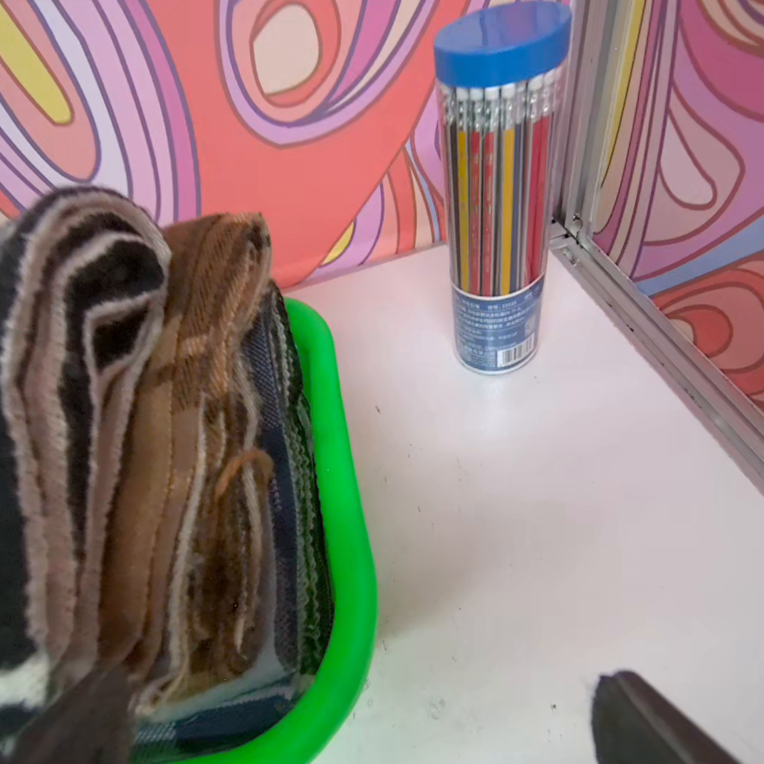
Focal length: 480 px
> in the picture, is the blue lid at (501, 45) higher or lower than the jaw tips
higher
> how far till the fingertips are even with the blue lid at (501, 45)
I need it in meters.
roughly 0.220 meters
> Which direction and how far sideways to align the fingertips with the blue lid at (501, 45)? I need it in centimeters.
right by 5.9 centimeters
